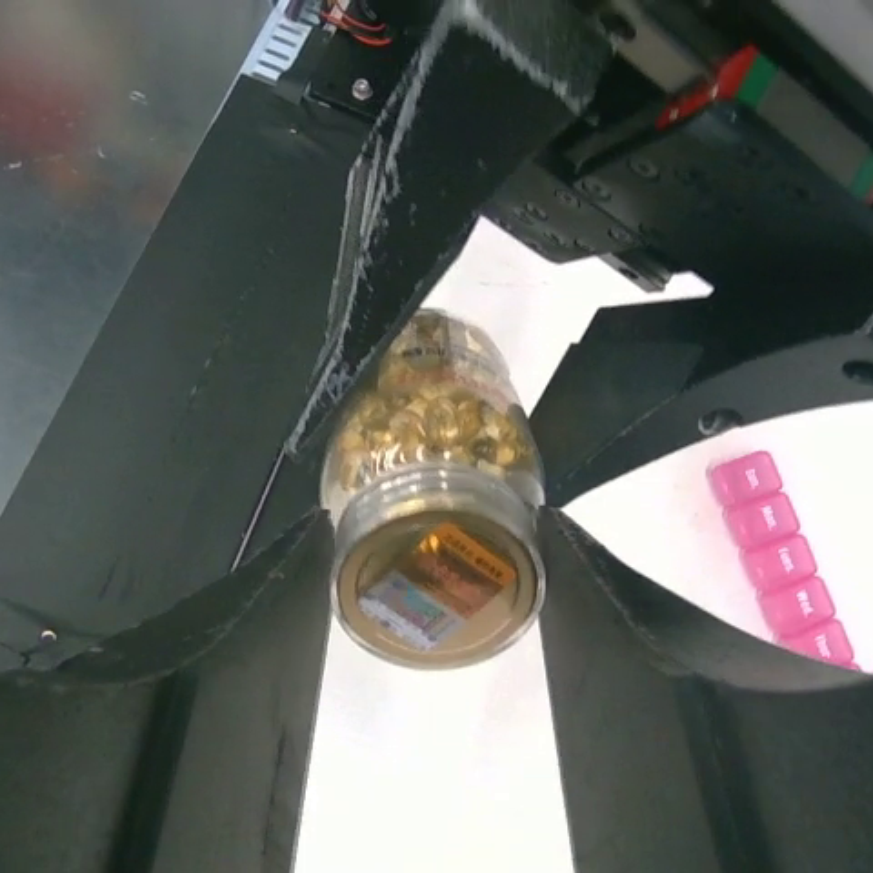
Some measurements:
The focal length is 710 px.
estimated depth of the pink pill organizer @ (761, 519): 45 centimeters.
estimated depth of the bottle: 13 centimeters.
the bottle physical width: 5 centimeters.
